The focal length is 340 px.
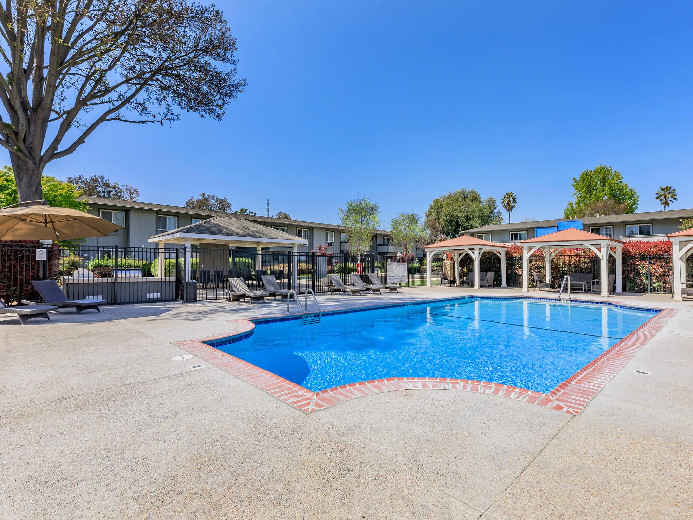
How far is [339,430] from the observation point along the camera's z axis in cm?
296

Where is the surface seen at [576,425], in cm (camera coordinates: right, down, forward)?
(208, 149, 297)

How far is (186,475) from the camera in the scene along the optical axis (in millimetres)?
2356

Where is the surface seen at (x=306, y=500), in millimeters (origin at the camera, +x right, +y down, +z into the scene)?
(-240, 1456, 2063)

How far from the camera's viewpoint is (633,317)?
10.8m

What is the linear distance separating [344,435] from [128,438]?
5.91 feet

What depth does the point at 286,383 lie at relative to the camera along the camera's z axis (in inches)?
168

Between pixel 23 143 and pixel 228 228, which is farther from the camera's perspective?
pixel 228 228

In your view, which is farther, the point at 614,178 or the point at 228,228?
the point at 614,178

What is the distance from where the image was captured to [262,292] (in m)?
13.5

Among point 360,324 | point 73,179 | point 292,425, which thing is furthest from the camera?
point 73,179

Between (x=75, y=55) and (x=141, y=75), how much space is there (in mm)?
2077

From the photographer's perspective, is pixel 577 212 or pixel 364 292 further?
pixel 577 212

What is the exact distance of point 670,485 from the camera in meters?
2.11

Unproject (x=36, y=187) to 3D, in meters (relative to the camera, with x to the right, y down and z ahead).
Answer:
(-10.67, -2.51, 12.20)

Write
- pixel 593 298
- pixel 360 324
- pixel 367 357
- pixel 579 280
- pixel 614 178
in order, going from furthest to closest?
pixel 614 178, pixel 579 280, pixel 593 298, pixel 360 324, pixel 367 357

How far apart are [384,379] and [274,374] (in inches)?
57.9

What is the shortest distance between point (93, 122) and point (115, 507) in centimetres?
1596

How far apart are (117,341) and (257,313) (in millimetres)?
4352

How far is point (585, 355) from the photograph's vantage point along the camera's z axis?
6.83 metres

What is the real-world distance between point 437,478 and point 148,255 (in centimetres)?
2683

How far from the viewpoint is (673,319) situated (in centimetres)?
873

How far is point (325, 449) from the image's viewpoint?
8.69 feet
